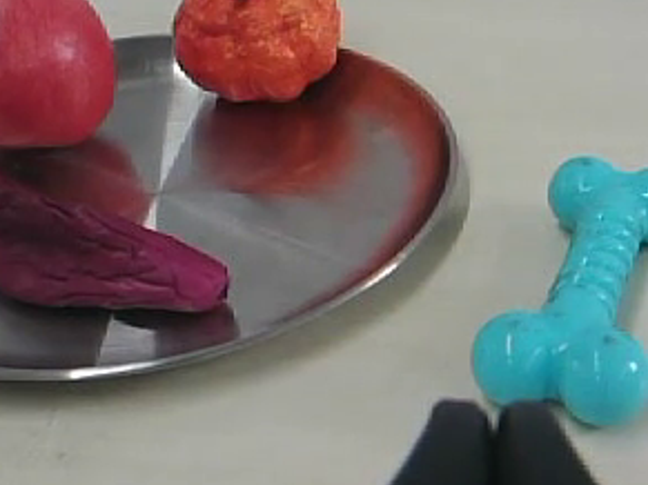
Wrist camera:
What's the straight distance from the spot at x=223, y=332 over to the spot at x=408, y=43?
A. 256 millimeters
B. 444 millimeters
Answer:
A
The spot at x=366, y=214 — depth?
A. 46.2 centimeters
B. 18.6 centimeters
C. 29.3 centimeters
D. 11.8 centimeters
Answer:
A
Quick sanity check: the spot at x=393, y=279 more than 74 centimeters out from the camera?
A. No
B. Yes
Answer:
A
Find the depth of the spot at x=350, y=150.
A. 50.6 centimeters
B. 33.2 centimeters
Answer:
A
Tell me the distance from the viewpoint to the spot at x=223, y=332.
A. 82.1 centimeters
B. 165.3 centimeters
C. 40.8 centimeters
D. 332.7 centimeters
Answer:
C
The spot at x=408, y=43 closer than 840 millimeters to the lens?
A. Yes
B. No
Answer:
A
